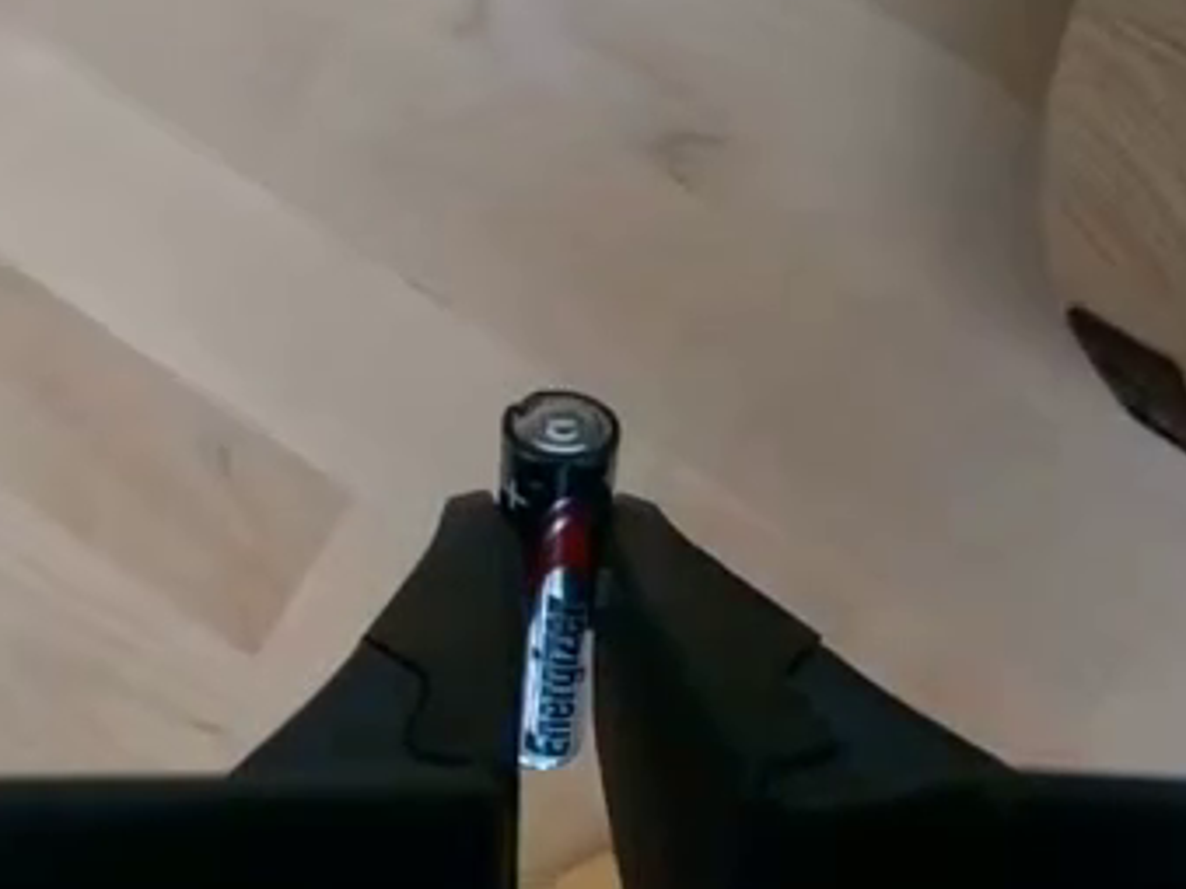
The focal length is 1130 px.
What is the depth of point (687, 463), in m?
0.235
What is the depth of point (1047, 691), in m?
0.231
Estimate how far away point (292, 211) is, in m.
0.238
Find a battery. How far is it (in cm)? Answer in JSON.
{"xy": [558, 428], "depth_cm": 9.7}
